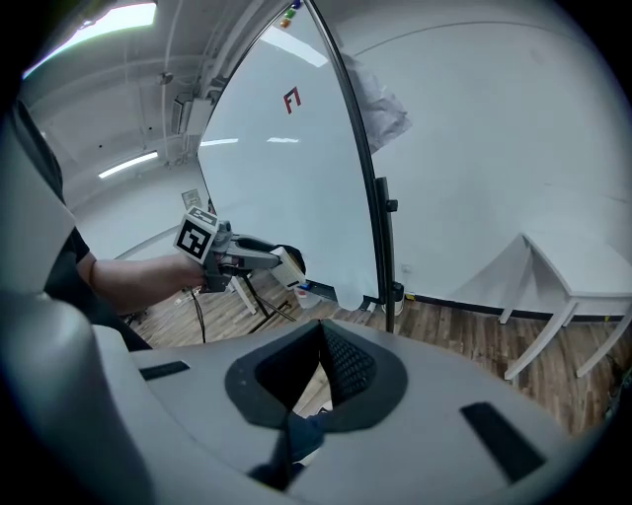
hey which is further back, the eraser at (289, 263) or the point at (399, 141)
the point at (399, 141)
How much farther from the camera is the point at (410, 321) than the point at (341, 181)?
about 0.797 m
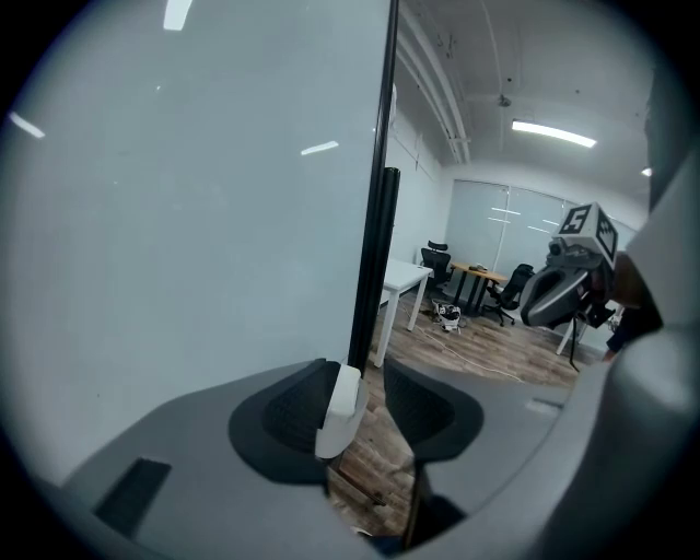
hey which is further back, the eraser at (340, 408) or the point at (272, 183)
the eraser at (340, 408)
How much farther from the camera is the point at (392, 251) than the point at (363, 267)?
about 1.951 m
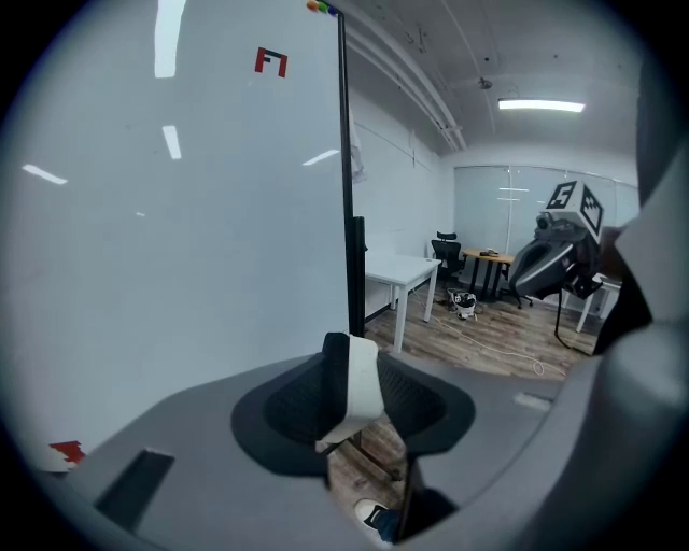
hey which is further back, the point at (475, 350) or the eraser at (361, 389)
the point at (475, 350)
How much farther from the camera is the point at (308, 337) than the point at (219, 305)?
about 0.105 m
